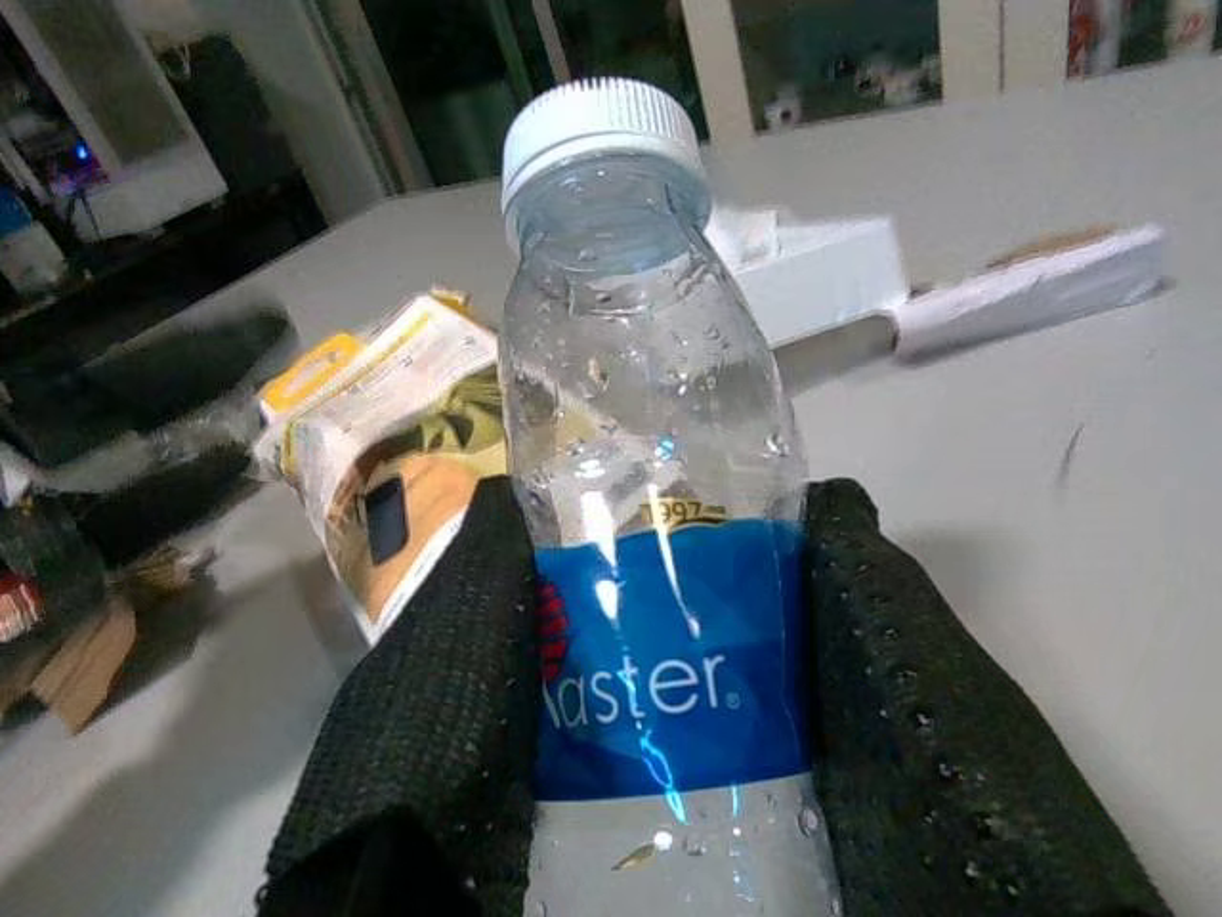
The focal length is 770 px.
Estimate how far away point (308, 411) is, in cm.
27.2
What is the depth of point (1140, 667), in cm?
15.5
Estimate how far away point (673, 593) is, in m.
0.074
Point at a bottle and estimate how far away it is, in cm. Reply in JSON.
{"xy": [657, 572], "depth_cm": 7.5}
